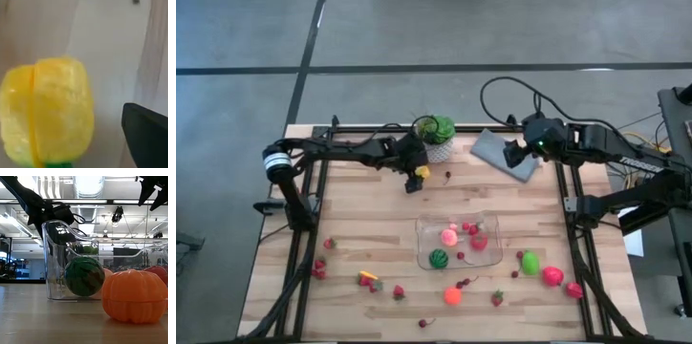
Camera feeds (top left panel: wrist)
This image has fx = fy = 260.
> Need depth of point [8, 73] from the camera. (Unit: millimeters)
~128 mm.
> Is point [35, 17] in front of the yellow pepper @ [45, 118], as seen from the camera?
No.
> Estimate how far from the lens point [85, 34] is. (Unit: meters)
~0.17 m.
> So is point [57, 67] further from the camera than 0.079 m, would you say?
Yes.
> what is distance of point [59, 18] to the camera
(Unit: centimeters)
~16 cm.
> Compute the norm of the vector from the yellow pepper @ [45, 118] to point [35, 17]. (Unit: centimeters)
~8 cm.
